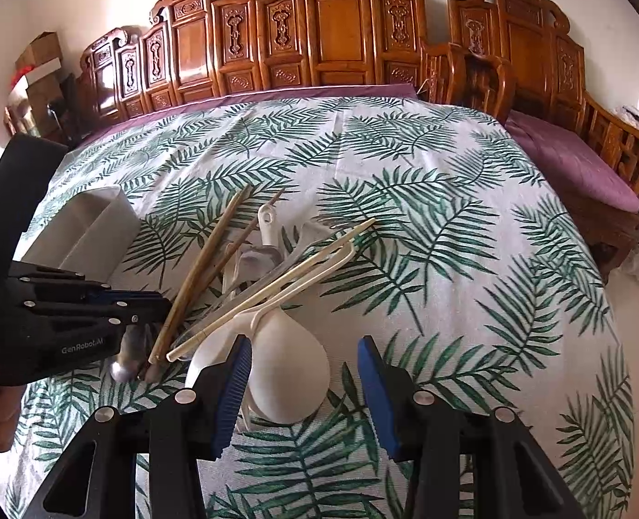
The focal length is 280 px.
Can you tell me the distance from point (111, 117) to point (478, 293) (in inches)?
77.45

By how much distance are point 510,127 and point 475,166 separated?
51.8cm

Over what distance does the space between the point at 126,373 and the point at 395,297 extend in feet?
0.64

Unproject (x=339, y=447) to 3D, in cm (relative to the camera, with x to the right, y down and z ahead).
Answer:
(1.2, 9.9, 12.6)

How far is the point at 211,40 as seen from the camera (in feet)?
3.11

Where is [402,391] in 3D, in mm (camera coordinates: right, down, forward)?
(27, 41, 79)

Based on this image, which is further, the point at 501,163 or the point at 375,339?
the point at 501,163

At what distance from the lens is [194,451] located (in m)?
0.05

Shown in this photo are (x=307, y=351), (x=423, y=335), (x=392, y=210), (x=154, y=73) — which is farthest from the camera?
(x=154, y=73)

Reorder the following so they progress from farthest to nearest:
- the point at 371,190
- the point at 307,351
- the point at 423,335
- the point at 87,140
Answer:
the point at 87,140, the point at 371,190, the point at 423,335, the point at 307,351

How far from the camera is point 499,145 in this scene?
35.4cm

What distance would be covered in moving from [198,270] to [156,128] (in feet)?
1.79

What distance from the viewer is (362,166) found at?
308 mm

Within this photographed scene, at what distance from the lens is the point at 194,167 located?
1.129 feet

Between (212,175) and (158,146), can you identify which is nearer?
(212,175)

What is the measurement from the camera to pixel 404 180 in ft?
0.94

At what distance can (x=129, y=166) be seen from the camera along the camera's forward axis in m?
0.41

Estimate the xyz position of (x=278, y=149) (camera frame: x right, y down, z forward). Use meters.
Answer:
(-0.054, -0.147, 0.355)

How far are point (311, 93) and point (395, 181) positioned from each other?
0.82 m

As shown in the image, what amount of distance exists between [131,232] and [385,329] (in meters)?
0.26

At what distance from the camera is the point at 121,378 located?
0.15 metres

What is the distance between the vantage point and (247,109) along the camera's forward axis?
500 mm

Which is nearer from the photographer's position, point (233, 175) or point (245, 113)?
point (233, 175)
